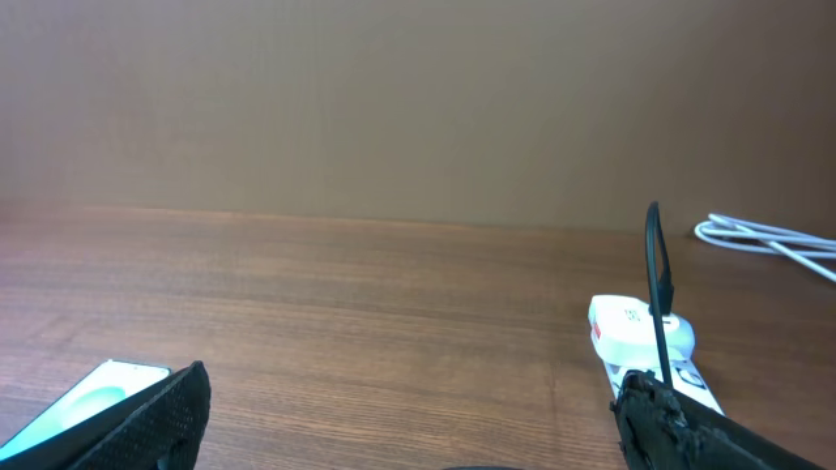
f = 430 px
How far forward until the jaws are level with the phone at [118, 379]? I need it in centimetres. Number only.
18.8
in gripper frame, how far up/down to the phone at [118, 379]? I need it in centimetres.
17.8 down
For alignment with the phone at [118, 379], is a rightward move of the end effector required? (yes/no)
No.
